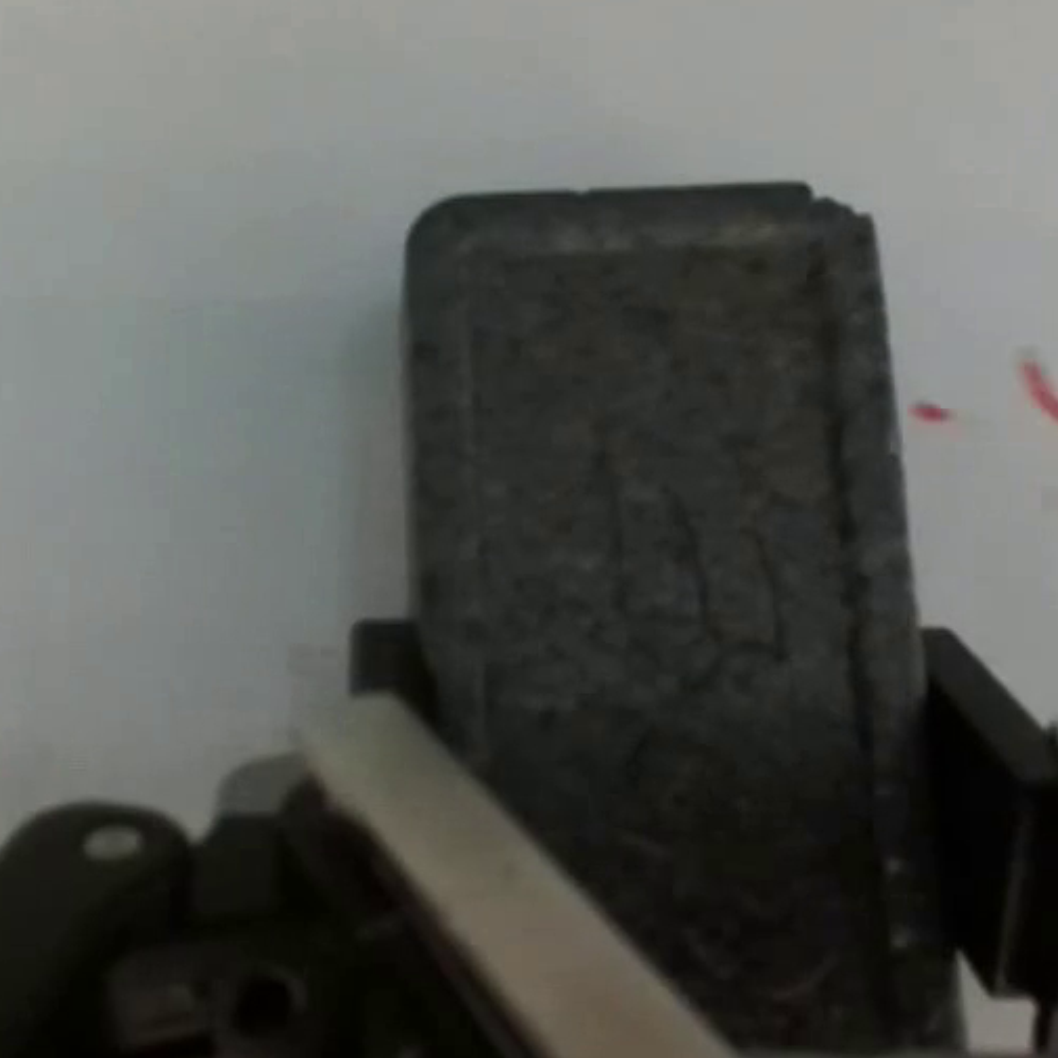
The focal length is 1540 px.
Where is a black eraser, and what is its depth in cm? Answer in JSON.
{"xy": [654, 453], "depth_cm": 15.5}
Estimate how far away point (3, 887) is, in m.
0.107
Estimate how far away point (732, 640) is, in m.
0.151
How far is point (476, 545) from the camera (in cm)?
15.4
